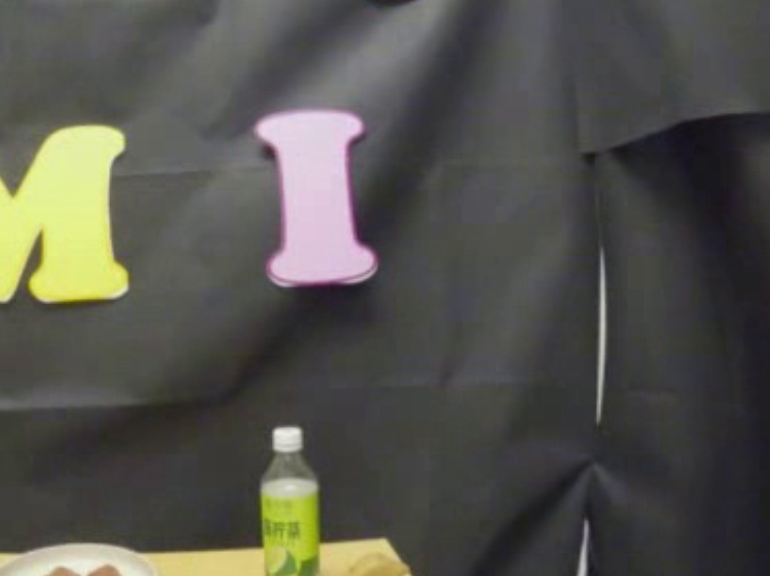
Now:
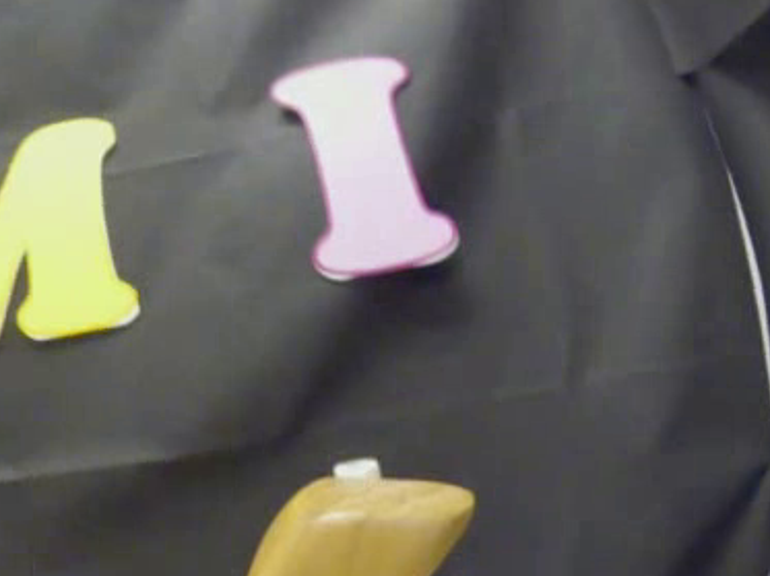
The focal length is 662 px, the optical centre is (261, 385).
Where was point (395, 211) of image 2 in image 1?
[334, 240]
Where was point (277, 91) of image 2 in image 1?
[260, 129]
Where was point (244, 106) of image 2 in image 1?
[232, 135]
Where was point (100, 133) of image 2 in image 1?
[112, 139]
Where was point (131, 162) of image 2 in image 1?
[135, 167]
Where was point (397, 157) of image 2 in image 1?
[343, 198]
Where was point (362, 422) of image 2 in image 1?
[285, 391]
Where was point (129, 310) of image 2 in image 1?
[120, 287]
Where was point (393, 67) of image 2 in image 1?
[354, 122]
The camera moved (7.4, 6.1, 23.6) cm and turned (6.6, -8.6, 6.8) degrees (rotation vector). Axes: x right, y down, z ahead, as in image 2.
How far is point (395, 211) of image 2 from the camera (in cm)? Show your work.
In image 1: (334, 240)
Lens distortion: too large to triangulate
Estimated depth ~ 66.4 cm
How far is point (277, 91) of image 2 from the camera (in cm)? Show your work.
In image 1: (260, 129)
Lens distortion: too large to triangulate
Estimated depth ~ 68.6 cm
